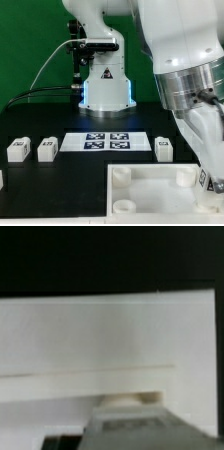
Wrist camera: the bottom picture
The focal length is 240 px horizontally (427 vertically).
Query: Of the leg near <122, 400> and the surface at <78, 407>, which has the smaller depth? Tell me briefly.
Result: The leg near <122, 400>.
Query: Estimate the distance between the camera and the surface at <63, 351>. Answer in a sentence.
Result: The depth is 11.3 cm.
Query: Is the camera more than 24 cm away from the panel near <69, 340>? Answer yes or no.
Result: no
Query: From the leg near <122, 400>, how far is the panel near <69, 340>? Tell me briefly.
Result: Just about 3.0 cm.
Query: What depth does the camera see the surface at <133, 372> at? Answer in a sentence.
Result: I'd estimate 11.4 cm.
